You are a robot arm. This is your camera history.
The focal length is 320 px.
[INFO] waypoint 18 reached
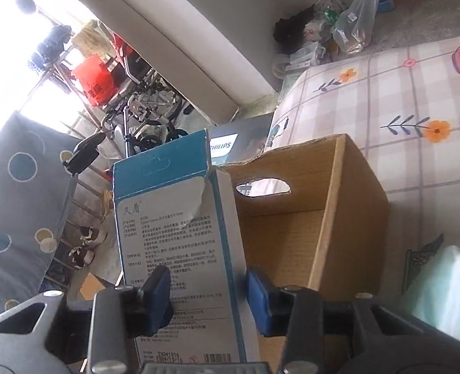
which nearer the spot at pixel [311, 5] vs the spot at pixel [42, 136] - the spot at pixel [311, 5]
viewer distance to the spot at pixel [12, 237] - 1.88m
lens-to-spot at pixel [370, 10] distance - 1.26m
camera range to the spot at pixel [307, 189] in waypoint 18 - 0.37m
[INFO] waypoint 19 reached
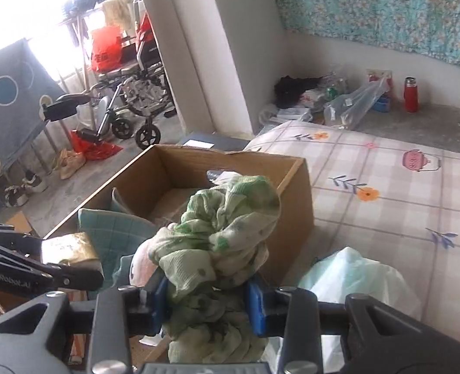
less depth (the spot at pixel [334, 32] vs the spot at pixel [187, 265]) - the spot at pixel [187, 265]
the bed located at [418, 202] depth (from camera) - 0.46m
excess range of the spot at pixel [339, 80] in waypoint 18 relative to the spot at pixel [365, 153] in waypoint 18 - 0.12m
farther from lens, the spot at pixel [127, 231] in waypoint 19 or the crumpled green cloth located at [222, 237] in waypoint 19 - the spot at pixel [127, 231] in waypoint 19
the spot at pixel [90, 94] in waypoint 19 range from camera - 2.01m
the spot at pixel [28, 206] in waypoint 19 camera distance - 1.91m
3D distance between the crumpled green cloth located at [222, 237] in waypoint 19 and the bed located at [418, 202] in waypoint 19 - 0.46m
